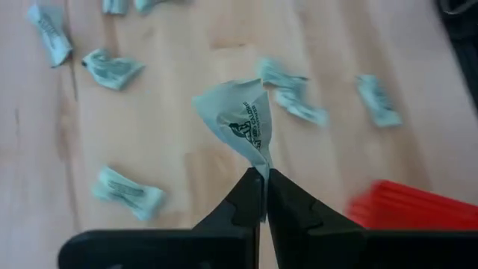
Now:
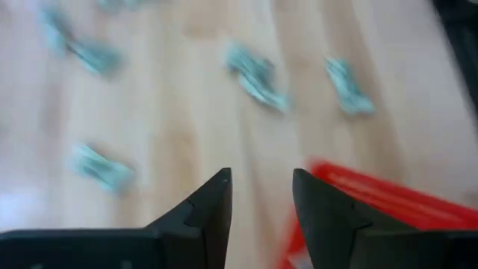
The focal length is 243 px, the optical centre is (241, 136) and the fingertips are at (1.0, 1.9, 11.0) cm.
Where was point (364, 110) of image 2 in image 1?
[392, 124]
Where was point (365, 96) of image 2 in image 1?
[393, 110]
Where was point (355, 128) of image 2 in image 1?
[385, 140]
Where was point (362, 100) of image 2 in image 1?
[391, 114]
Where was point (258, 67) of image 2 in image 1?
[293, 82]
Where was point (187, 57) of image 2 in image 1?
[214, 70]
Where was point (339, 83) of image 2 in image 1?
[369, 99]
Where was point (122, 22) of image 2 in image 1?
[134, 27]
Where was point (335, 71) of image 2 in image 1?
[366, 87]
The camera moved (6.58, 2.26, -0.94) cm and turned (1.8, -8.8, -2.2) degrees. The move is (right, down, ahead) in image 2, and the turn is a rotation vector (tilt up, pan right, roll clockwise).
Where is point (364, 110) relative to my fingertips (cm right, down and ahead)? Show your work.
Same point in image 1: (392, 124)
Lens distortion: small
Without the rotation = (392, 124) rotated by (-1.8, 8.8, 2.2) degrees = (450, 138)
Shift in x = 450 - 364 = 86 px
Pixels from centre = 450 - 241 = 209 px
Depth = (focal length * move right - pixels from centre * move ahead) / shift = (243 * 6.58 - 209 * (-0.94)) / 86 = (1598.94 - (-196.46)) / 86 = 1795.4 / 86 = 20.9 cm
Right of the camera = (x - centre x) * depth / focal length = (364 - 241) * 20.9 / 243 = 10.6 cm
Down from the camera = (y - centre y) * depth / focal length = (110 - 136) * 20.9 / 243 = -2.2 cm
From the fingertips = (right, down, depth) - fingertips = (10.6, -2.2, 20.9) - (1.0, 1.9, 11.0) = (9.6, -4.1, 9.9) cm
Between the fingers? no
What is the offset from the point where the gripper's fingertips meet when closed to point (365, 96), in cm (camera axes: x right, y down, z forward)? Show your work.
Same point in image 1: (393, 110)
Lens distortion: small
Without the rotation = (393, 110) rotated by (-1.8, 8.8, 2.2) degrees = (451, 122)
Shift in x = 451 - 365 = 86 px
Pixels from centre = 451 - 241 = 210 px
Depth = (focal length * move right - pixels from centre * move ahead) / shift = (243 * 6.58 - 210 * (-0.94)) / 86 = (1598.94 - (-197.4)) / 86 = 1796.34 / 86 = 20.9 cm
Right of the camera ≈ 10.8 cm
Down from the camera ≈ -3.6 cm
From the fingertips = (right, down, depth) - fingertips = (10.8, -3.6, 20.9) - (1.0, 1.9, 11.0) = (9.8, -5.5, 9.9) cm
Between the fingers? no
